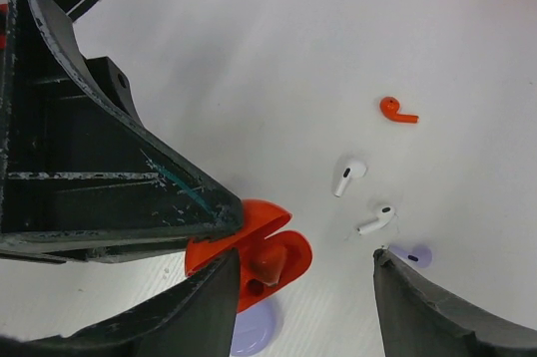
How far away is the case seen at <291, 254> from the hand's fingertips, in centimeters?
1.2 centimeters

